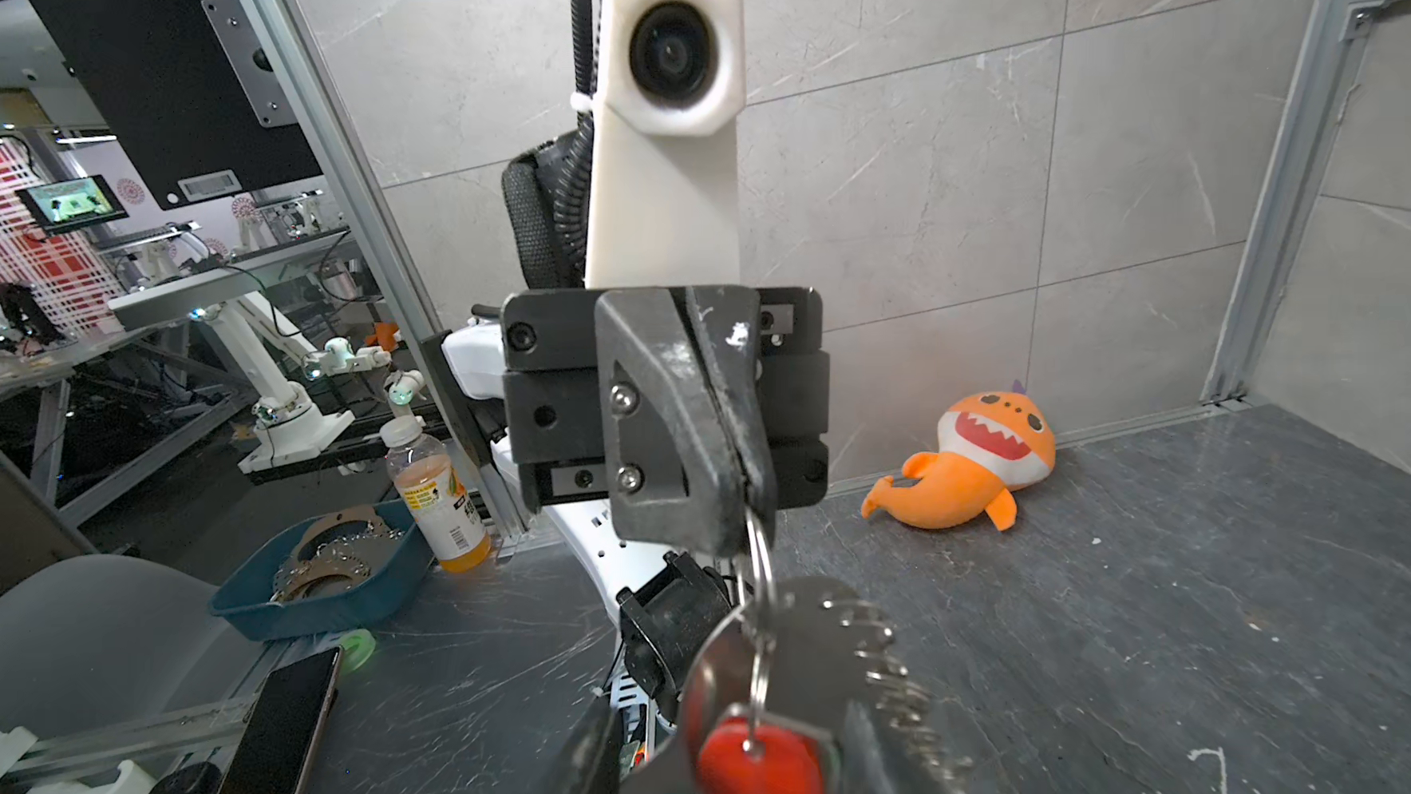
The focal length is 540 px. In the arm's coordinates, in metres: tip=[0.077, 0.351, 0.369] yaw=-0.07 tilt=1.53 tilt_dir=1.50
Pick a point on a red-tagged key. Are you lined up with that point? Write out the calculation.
Red-tagged key: pixel (774, 790)
Where the gripper would land if lowered straight down: below the picture
Error right in the picture ≈ 0.008 m
Error up in the picture ≈ -0.010 m, ignoring height (the point only appears above the landing spot because of the viewpoint)
Picture right, in the arm's axes = (cos(yaw), sin(yaw)) = (cos(-0.07), sin(-0.07)) = (0.998, -0.070)
Picture up, in the arm's axes = (-sin(yaw), cos(yaw)) = (0.070, 0.998)
Move = error right × picture right + error up × picture up = 0.008 × (0.998, -0.070) + (-0.010) × (0.070, 0.998) = (0.007, -0.011) m
New position = tip + move = (0.077, 0.351) + (0.007, -0.011) = (0.084, 0.340) m
Length of the move = √(0.007² + (-0.011)²) = 0.013 m
Lined up (within 0.02 m)? 0.013 < 0.02, so yes
